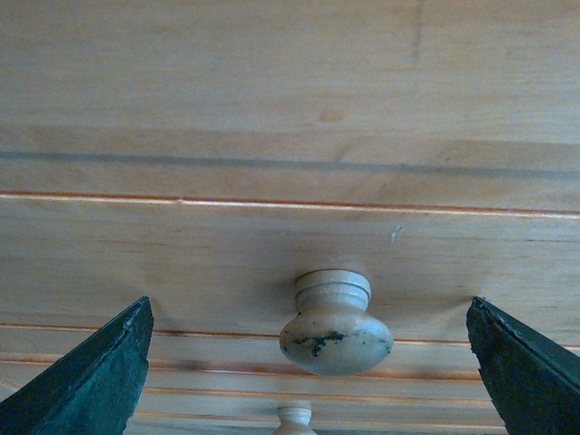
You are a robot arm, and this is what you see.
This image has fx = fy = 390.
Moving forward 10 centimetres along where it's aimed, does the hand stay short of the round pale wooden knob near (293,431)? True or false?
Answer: false
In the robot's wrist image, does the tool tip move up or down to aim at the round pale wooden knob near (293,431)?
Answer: Going by the hand-eye camera, the hand must shift toward the round pale wooden knob near (293,431) down.
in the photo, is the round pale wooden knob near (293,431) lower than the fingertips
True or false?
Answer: True.
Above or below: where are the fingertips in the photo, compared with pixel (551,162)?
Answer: The fingertips appear below pixel (551,162) in the photo.
